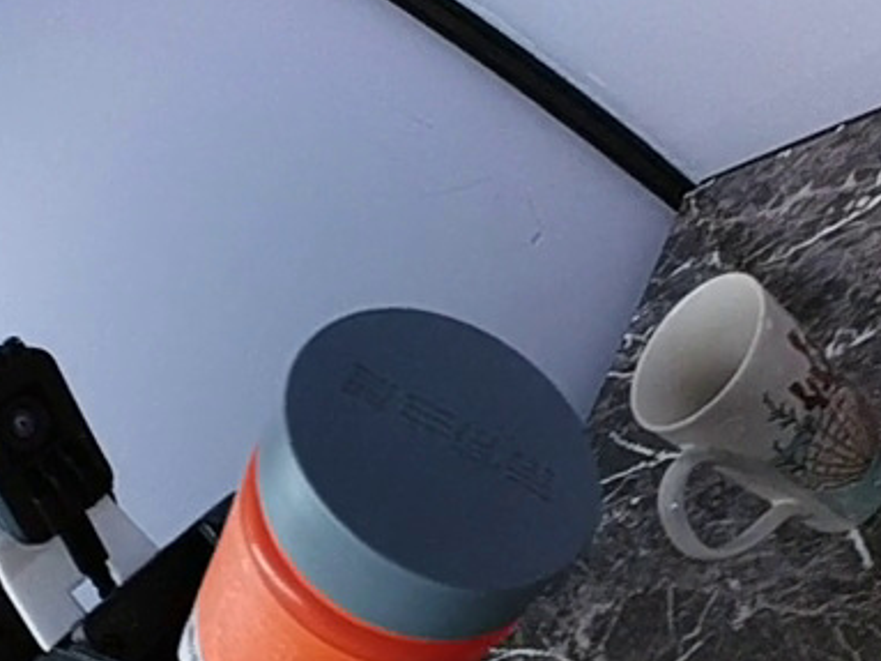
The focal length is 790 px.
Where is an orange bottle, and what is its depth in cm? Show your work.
Location: (419, 491)
Opposite edges: (260, 444), (487, 649)
Size in the image = √((487 - 260)² + (649 - 444)²) = 306 px
True size ≈ 4.4 cm
Distance from the camera = focal length · true size / size in the image = 790 · 4.4 / 306 = 11.4 cm
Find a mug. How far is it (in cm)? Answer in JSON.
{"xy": [801, 422], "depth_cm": 34.9}
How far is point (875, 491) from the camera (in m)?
0.378
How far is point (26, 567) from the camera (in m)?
0.211
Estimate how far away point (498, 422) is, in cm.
11.7
